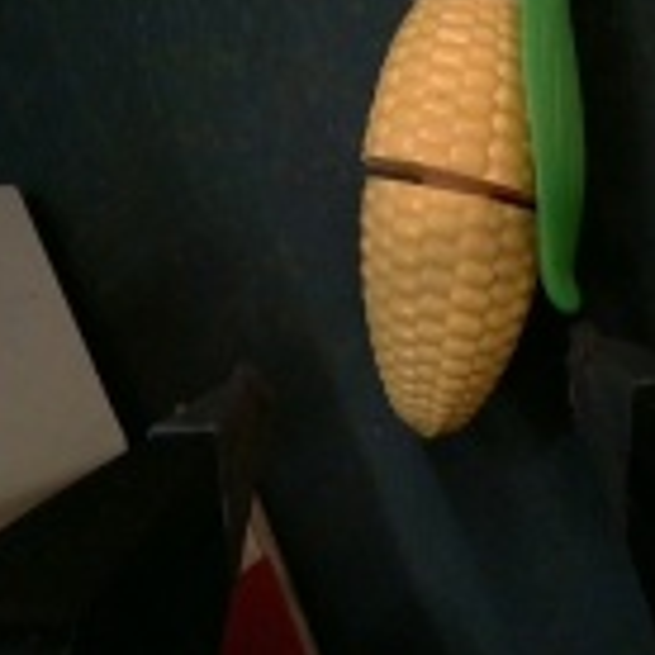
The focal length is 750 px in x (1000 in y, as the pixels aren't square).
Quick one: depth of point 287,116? Around 0.198m.
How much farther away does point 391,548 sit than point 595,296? Around 0.031m.
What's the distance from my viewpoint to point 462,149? Around 0.144m.
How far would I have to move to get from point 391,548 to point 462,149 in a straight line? Around 0.086m.
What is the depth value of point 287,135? Around 0.199m.
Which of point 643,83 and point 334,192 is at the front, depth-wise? Point 643,83.
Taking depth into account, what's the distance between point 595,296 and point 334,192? Around 0.069m.
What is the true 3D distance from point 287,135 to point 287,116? Around 0.004m.
